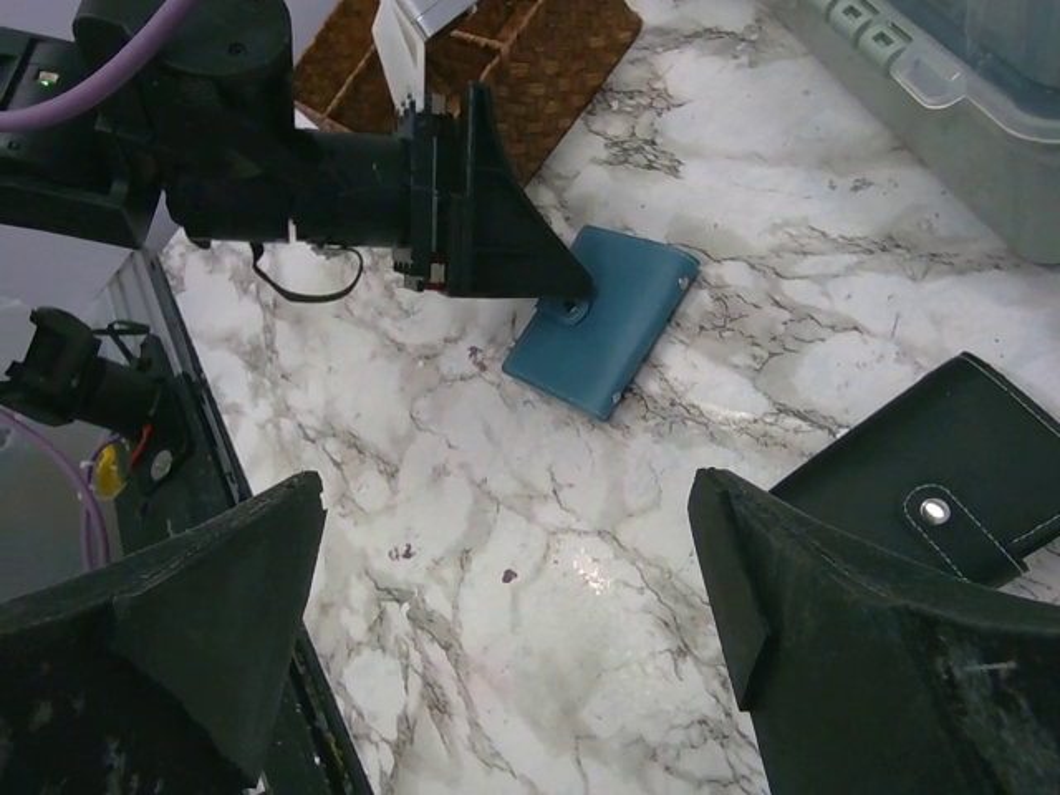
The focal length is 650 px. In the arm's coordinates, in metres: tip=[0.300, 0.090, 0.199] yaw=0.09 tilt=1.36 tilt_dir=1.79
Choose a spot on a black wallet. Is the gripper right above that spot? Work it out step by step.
Black wallet: pixel (944, 479)
Going straight down, the gripper lands at: (732, 599)
Gap right in the image ≈ 0.093 m
Gap up in the image ≈ 0.032 m
Image right, in the arm's axes = (cos(yaw), sin(yaw)) = (cos(0.09), sin(0.09)) = (0.996, 0.090)
Image up, in the arm's axes = (-sin(yaw), cos(yaw)) = (-0.090, 0.996)
Move = gap right × image right + gap up × image up = 0.093 × (0.996, 0.090) + 0.032 × (-0.090, 0.996) = (0.090, 0.040) m
New position = tip + move = (0.300, 0.090) + (0.090, 0.040) = (0.390, 0.130) m
Distance to move = √(0.090² + 0.040²) = 0.098 m
Lined up (within 0.02 m)? 0.098 ≥ 0.02, so no
